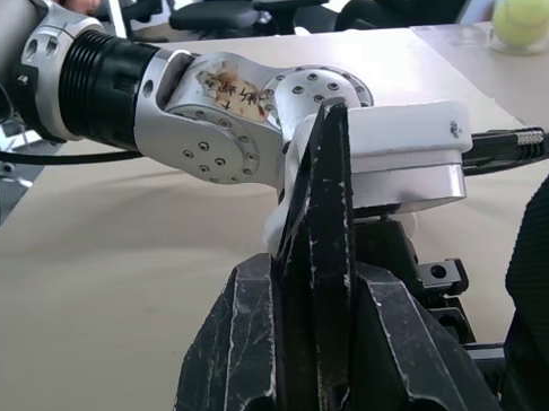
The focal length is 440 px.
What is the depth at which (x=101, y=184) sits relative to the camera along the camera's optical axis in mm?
313

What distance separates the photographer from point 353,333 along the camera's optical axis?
0.250ft

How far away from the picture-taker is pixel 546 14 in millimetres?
492

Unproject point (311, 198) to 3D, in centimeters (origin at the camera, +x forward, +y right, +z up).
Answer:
(7.7, 0.6, 0.1)

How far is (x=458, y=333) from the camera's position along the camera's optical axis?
126mm

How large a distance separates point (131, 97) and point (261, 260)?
16.5cm

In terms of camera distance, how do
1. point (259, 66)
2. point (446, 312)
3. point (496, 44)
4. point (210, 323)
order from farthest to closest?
point (496, 44)
point (259, 66)
point (446, 312)
point (210, 323)

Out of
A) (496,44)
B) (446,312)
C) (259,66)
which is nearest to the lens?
(446,312)

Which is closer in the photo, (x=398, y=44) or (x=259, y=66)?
(x=259, y=66)

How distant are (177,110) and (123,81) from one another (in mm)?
34

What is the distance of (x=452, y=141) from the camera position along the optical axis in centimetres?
11.7

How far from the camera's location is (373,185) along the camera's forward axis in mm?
120

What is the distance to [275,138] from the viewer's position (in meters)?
0.214

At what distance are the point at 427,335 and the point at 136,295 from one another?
0.596 feet

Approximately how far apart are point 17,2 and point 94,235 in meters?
0.129

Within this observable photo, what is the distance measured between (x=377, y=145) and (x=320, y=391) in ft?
0.214

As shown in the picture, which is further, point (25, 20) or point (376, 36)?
point (376, 36)

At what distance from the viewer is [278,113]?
21.3cm

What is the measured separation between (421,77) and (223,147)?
32.7cm

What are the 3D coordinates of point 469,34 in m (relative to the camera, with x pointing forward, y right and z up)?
(0.598, 0.264, 0.232)

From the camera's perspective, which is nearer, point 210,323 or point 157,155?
point 210,323

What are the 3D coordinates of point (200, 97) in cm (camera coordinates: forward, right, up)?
(21.2, -3.5, 5.1)

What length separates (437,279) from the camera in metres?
0.147
